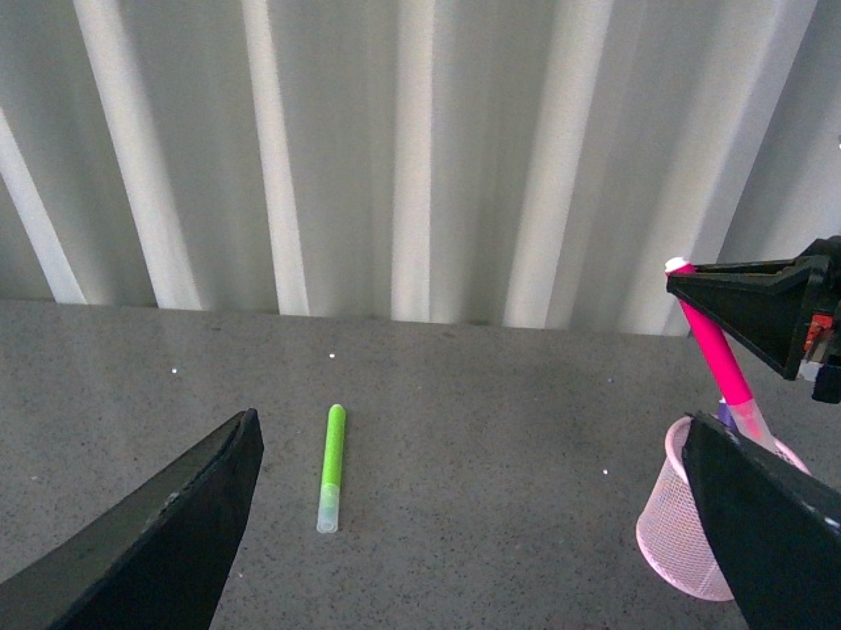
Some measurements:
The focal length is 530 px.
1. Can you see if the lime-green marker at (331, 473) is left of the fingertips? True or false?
True
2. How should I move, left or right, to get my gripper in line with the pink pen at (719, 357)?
right
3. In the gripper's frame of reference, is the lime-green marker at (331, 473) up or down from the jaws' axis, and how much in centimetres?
down 25.8
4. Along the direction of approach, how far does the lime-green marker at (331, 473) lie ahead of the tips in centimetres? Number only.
23.8
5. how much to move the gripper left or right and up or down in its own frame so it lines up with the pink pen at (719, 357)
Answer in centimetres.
right 15.7; down 9.2
